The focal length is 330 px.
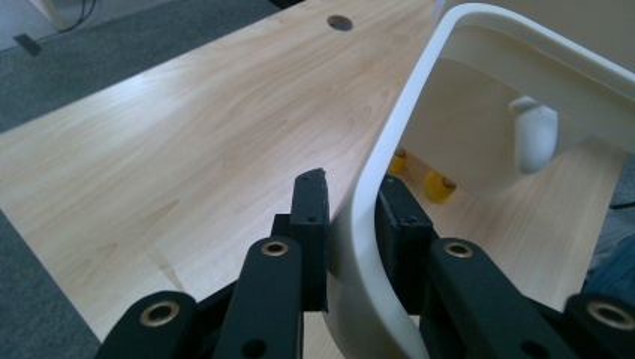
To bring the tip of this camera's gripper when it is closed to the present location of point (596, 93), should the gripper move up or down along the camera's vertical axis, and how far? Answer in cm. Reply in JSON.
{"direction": "up", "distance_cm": 5.3}

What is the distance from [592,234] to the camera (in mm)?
432

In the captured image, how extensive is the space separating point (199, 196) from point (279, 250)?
31.3 centimetres

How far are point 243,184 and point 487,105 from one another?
26.2 cm

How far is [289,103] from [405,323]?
1.370ft

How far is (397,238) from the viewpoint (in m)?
0.076

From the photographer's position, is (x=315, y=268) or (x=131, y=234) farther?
(x=131, y=234)

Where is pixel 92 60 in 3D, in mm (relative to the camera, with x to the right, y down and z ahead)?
(-908, -481, 1299)

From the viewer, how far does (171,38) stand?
145.0 cm

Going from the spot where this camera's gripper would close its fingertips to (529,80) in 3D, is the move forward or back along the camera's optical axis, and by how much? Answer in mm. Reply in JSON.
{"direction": "forward", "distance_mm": 66}

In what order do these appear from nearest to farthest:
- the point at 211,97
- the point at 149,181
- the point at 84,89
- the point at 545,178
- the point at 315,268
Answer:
1. the point at 315,268
2. the point at 149,181
3. the point at 211,97
4. the point at 545,178
5. the point at 84,89

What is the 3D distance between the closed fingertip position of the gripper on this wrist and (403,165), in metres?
0.322

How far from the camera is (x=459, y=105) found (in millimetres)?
281

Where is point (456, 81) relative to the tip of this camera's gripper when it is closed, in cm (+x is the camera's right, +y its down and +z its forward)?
(10.6, -8.9, 15.5)

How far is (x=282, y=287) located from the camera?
60 mm

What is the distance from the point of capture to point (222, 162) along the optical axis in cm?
39.1

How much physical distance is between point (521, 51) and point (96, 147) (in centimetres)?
41.6

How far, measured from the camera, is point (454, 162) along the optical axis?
325 mm

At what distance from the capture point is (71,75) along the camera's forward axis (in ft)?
4.074

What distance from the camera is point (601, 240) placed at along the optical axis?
1.584 feet

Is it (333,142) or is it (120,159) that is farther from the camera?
(333,142)

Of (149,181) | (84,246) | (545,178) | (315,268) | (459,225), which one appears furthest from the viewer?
(545,178)

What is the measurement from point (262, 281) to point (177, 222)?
31.3 cm

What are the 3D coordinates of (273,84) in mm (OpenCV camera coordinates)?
(-64, -140, 476)

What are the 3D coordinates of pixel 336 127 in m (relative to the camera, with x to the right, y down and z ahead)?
(0.026, -0.072, 0.452)

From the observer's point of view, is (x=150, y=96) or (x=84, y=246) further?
(x=150, y=96)

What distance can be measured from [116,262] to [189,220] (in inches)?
3.01
